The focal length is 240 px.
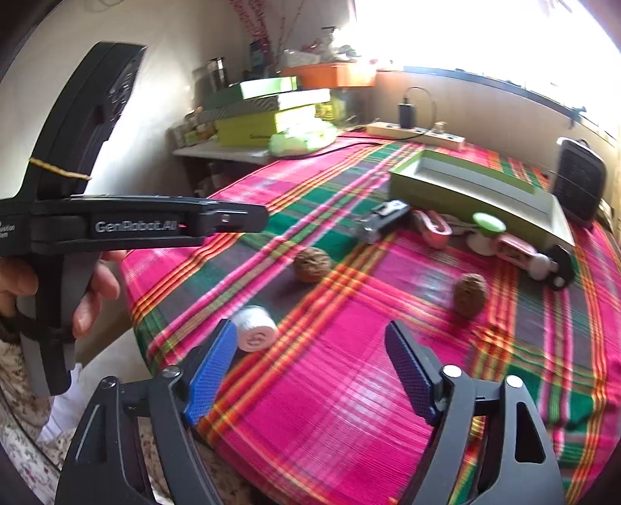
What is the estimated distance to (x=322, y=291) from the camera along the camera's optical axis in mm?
185

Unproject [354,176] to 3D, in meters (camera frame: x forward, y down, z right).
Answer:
(0.344, -0.129, 0.070)

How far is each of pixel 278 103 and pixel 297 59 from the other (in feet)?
1.08

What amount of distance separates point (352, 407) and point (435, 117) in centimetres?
79.2

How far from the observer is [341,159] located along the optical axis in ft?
1.35

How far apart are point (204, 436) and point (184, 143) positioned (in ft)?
3.51

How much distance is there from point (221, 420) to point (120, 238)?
0.12 metres

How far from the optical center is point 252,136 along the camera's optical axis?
55.9cm

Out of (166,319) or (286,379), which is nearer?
(286,379)

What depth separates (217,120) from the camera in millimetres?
598

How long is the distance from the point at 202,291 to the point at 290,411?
0.13 m

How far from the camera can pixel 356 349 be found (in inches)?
5.68

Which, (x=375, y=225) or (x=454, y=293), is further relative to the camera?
(x=375, y=225)

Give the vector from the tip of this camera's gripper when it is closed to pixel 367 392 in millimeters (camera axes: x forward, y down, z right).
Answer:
(-8, 39, 33)

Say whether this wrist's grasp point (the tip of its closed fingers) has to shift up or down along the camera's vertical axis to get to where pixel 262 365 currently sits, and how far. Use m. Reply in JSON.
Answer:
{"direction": "down", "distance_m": 0.031}

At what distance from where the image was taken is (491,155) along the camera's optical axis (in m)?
0.43

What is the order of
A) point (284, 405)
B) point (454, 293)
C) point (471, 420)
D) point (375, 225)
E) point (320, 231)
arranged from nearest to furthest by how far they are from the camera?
point (471, 420)
point (284, 405)
point (454, 293)
point (375, 225)
point (320, 231)

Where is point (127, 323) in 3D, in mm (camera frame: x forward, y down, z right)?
(880, 302, -869)

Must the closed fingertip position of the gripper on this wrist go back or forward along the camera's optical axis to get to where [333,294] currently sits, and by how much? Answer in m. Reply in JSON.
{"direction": "forward", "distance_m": 0.052}

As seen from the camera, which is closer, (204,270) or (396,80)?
(204,270)

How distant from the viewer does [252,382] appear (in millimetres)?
134

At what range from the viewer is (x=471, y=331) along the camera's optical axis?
5.37 inches

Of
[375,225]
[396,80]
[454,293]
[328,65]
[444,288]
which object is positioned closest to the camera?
[454,293]

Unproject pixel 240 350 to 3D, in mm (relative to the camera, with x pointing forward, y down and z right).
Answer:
(152, 62, -47)

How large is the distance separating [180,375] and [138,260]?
0.863 feet

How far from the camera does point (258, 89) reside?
46.2 centimetres

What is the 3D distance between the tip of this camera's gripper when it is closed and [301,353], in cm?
3.0
